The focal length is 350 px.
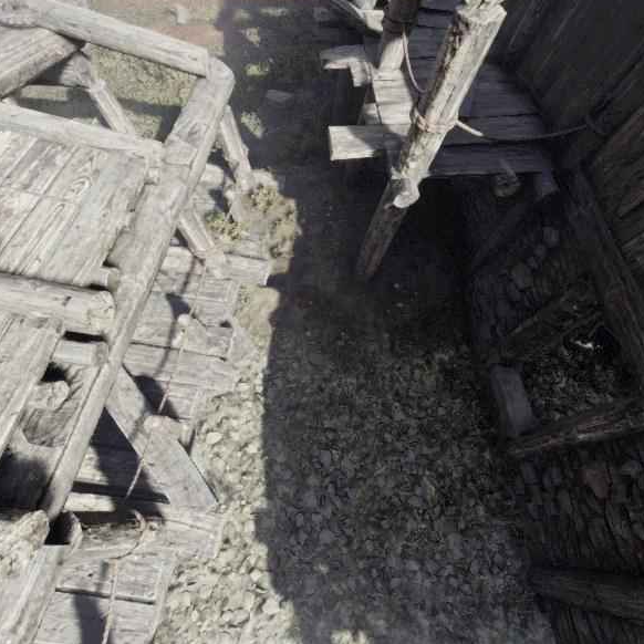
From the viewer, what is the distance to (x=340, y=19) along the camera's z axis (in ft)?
19.9

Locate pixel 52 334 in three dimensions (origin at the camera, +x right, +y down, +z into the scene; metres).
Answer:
(-2.41, 0.11, 3.10)

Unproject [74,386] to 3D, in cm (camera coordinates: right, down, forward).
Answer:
(-230, 59, 324)

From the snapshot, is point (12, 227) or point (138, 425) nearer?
point (12, 227)

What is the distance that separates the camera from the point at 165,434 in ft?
16.1

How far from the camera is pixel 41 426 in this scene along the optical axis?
306 centimetres

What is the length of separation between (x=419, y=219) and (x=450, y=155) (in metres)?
2.17

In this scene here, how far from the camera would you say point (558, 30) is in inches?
189

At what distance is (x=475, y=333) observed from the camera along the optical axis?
6832mm

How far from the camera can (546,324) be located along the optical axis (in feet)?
16.6

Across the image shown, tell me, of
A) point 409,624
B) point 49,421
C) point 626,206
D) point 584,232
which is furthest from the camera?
point 409,624

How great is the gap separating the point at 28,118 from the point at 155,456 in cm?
450

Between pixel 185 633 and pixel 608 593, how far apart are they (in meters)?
5.79

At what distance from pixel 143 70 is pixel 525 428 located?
13417 mm

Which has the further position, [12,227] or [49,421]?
[12,227]

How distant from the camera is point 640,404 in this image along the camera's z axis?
3835 mm

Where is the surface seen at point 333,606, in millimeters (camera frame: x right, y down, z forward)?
(173, 4534, 5829)

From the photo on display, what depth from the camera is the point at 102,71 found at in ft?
32.8

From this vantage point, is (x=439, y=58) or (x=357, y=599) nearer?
(x=439, y=58)

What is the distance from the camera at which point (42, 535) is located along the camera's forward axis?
262cm

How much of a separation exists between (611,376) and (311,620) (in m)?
7.20

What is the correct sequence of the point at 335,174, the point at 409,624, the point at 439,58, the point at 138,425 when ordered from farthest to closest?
1. the point at 335,174
2. the point at 409,624
3. the point at 138,425
4. the point at 439,58

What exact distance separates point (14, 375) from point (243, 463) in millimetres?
4208
